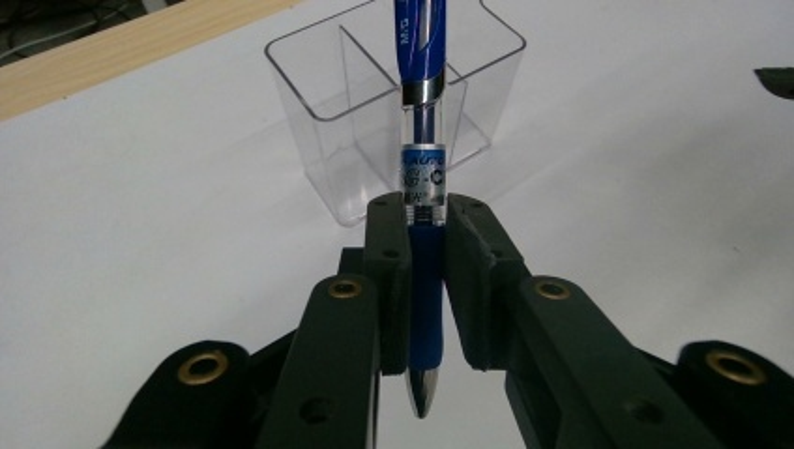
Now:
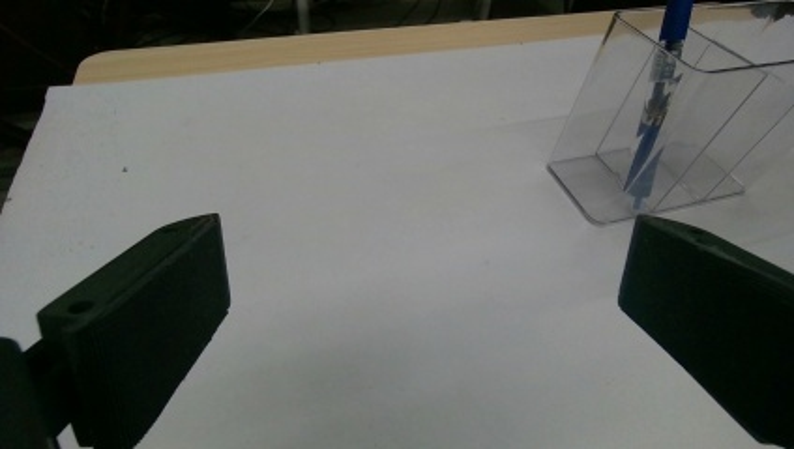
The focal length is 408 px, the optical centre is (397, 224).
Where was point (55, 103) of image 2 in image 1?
out of view
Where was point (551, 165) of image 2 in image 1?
[307, 169]
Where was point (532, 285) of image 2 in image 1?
[284, 311]
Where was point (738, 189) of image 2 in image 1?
[484, 143]
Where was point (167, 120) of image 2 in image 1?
out of view
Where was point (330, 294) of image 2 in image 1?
[96, 381]
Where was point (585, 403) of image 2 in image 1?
hidden
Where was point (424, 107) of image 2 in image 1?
[182, 130]
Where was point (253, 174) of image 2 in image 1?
[4, 271]
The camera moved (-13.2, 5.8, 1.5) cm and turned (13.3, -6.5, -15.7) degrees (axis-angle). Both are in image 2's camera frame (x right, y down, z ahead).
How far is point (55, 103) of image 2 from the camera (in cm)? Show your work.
Same point in image 1: out of view, so can't triangulate
Estimated depth: about 29.0 cm
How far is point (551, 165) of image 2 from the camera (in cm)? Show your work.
Same point in image 1: (307, 169)
Lens distortion: small
Corrected for the turn = (307, 169) rotated by (-13.3, 6.5, 15.7) degrees = (360, 248)
Shift in x = 360 - 551 = -191 px
Pixels from centre = 360 - 397 = -37 px
Depth = (focal length * move right - pixels from centre * move ahead) / shift = (408 * (-13.2) - (-37) * 1.5) / (-191) = (-5385.6 - (-55.5)) / (-191) = -5330.1 / (-191) = 27.9 cm
